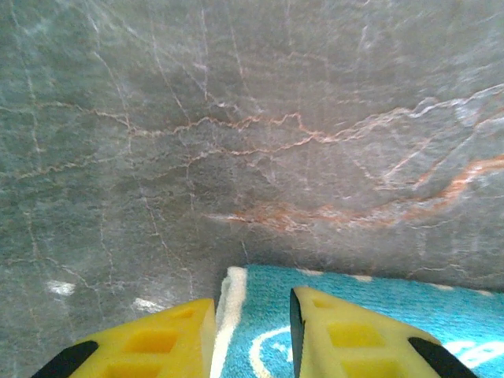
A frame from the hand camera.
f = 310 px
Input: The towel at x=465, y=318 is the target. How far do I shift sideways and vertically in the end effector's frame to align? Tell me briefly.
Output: Move the gripper 8.6 centimeters right and 2.9 centimeters down.
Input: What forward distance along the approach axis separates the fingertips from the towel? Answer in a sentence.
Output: The remaining forward travel before the fingers are even with the towel is 2.1 centimeters.
